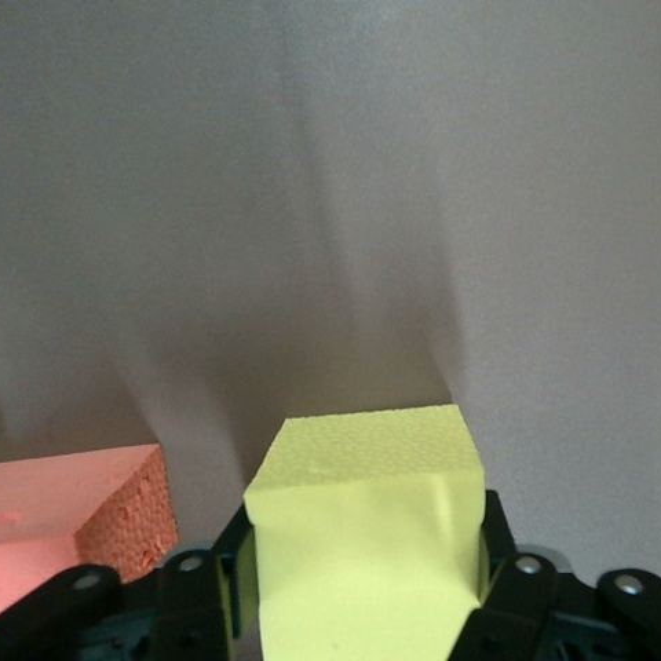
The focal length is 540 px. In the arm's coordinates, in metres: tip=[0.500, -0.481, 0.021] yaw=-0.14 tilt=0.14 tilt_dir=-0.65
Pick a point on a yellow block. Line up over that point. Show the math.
Yellow block: at (365, 501)
Spot straight below the gripper: (374, 538)
Gap right in the picture ≈ -0.002 m
Gap up in the picture ≈ 0.025 m
Picture right, in the arm's axes = (cos(yaw), sin(yaw)) = (cos(-0.14), sin(-0.14)) = (0.990, -0.140)
Picture up, in the arm's axes = (-sin(yaw), cos(yaw)) = (0.140, 0.990)
Move = gap right · picture right + gap up · picture up = -0.002 · (0.990, -0.140) + 0.025 · (0.140, 0.990) = (0.002, 0.025) m
Target = tip + move = (0.500, -0.481) + (0.002, 0.025) = (0.502, -0.456) m
Distance to move = √(0.002² + 0.025²) = 0.025 m
Lined up to begin with (within 0.02 m)? 0.025 ≥ 0.02, so no
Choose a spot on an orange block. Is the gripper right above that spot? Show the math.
Orange block: at (40, 517)
Spot straight below the gripper: (374, 538)
Gap right in the picture ≈ -0.084 m
Gap up in the picture ≈ 0.023 m
Picture right, in the arm's axes = (cos(yaw), sin(yaw)) = (cos(-0.14), sin(-0.14)) = (0.990, -0.140)
Picture up, in the arm's axes = (-sin(yaw), cos(yaw)) = (0.140, 0.990)
Move = gap right · picture right + gap up · picture up = -0.084 · (0.990, -0.140) + 0.023 · (0.140, 0.990) = (-0.080, 0.035) m
Target = tip + move = (0.500, -0.481) + (-0.080, 0.035) = (0.420, -0.446) m
Distance to move = √((-0.080)² + 0.035²) = 0.087 m
Lined up (within 0.02 m)? 0.087 ≥ 0.02, so no
